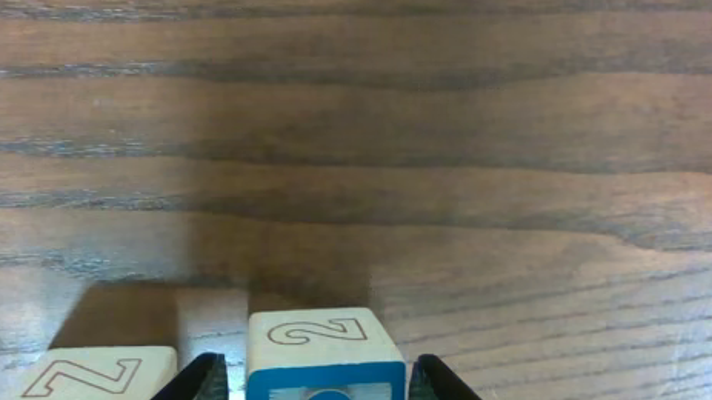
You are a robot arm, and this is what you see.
The estimated depth of the spot at pixel (700,94) from the camera is one hundred thirty-two millimetres.
The z-distance from the camera to the spot at pixel (485,46) is one hundred twenty millimetres.
Of the pair the spot at pixel (123,79) and the spot at pixel (606,256), the one farther out is the spot at pixel (606,256).
The distance between the lens and the spot at pixel (123,153) is one hundred six millimetres.
From where the picture was taken, the spot at pixel (506,197) is about one hundred twenty-five millimetres away.
The spot at pixel (133,271) is at a depth of one hundred ten millimetres.
